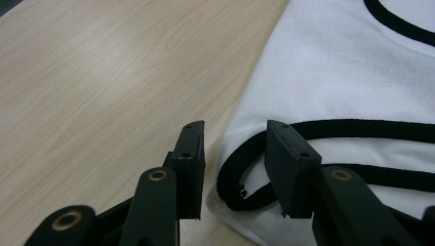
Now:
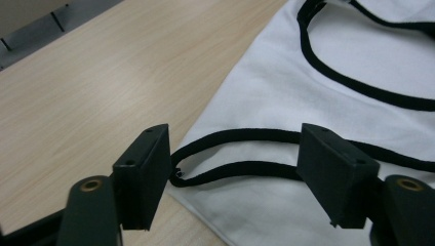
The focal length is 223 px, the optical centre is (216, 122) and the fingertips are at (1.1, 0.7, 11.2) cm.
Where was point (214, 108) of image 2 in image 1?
[259, 93]
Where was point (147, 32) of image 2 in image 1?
out of view
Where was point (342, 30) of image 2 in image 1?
out of view
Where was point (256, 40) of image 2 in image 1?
out of view
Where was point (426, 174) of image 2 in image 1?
out of view
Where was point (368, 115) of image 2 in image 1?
out of view
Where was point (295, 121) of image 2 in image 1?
[373, 103]
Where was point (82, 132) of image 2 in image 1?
[82, 121]
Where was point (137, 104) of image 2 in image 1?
[148, 79]
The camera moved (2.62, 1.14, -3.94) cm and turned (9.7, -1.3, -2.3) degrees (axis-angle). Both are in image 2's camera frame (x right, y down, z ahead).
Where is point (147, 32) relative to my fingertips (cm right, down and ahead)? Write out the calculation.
Match in image 1: out of view, so can't triangulate
Estimated depth ≈ 24.4 cm
Right of the camera ≈ -7.6 cm
Down from the camera ≈ -10.0 cm
From the fingertips = (right, down, depth) − fingertips = (-7.6, -10.0, 24.4) − (1.1, 0.7, 11.2) = (-8.7, -10.7, 13.2) cm
Would the fingertips close on that exact spot? no
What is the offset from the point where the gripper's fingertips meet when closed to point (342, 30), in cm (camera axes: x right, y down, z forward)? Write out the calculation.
Match in image 1: out of view, so can't triangulate
Estimated depth ≈ 19.2 cm
Right of the camera ≈ 11.0 cm
Down from the camera ≈ -8.1 cm
From the fingertips = (right, down, depth) − fingertips = (11.0, -8.1, 19.2) − (1.1, 0.7, 11.2) = (9.9, -8.8, 8.0) cm
Would the fingertips close on that exact spot? no
